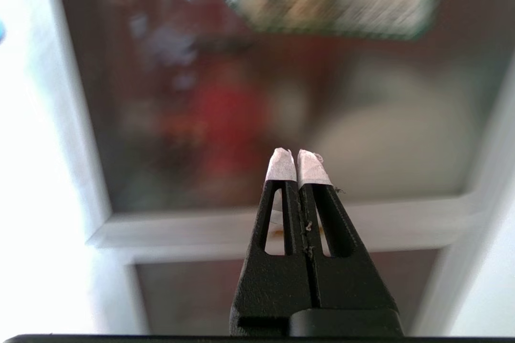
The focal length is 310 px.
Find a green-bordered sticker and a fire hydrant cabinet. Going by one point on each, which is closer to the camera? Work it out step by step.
Green-bordered sticker: pixel (339, 16), depth ≈ 35.5 cm
Fire hydrant cabinet: pixel (76, 157), depth ≈ 40.7 cm
Comparison: 35.5 < 40.7
Answer: green-bordered sticker
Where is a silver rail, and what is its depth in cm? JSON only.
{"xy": [395, 226], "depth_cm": 49.2}
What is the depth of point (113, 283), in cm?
50.6
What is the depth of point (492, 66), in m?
0.393
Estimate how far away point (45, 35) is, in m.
0.338
